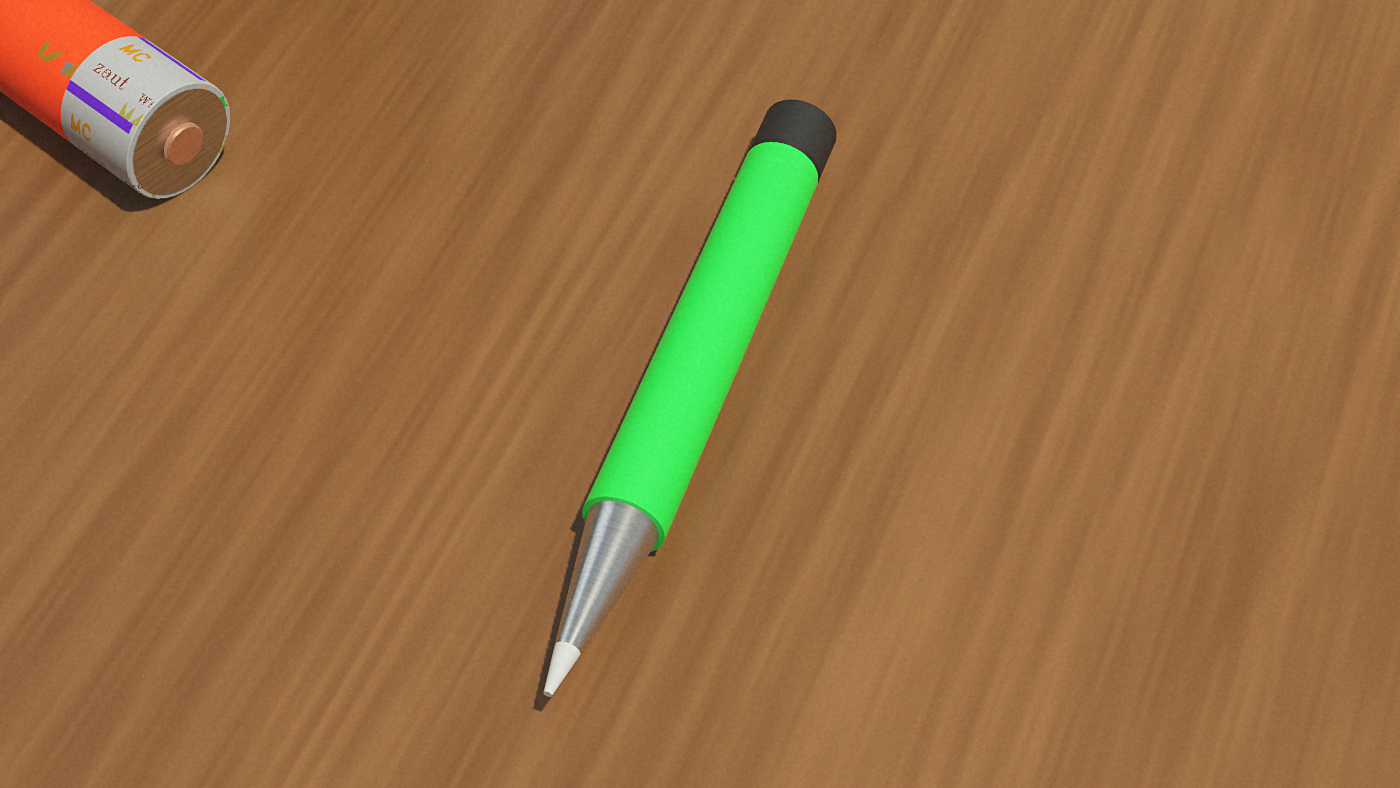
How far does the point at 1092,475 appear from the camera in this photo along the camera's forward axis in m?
0.31

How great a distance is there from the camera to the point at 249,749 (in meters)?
0.28

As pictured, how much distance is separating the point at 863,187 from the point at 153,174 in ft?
0.38

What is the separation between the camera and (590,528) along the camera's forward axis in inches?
11.58

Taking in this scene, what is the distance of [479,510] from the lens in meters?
0.31

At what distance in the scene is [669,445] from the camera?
0.986 feet

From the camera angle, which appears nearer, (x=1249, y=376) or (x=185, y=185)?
(x=1249, y=376)

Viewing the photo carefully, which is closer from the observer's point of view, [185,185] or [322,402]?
[322,402]

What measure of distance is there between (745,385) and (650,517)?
0.04 meters

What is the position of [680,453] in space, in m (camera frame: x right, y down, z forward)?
(-0.003, 0.008, 0.301)

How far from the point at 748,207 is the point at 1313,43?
0.373 ft

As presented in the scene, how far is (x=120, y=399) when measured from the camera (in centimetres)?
32.0

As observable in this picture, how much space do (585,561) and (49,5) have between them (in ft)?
0.44

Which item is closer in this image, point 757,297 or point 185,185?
point 757,297

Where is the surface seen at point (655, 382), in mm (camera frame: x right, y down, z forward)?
(-6, -2, 308)

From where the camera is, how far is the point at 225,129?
34.6cm

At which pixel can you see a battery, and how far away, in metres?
(112, 93), 0.333 metres

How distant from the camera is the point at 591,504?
0.975ft
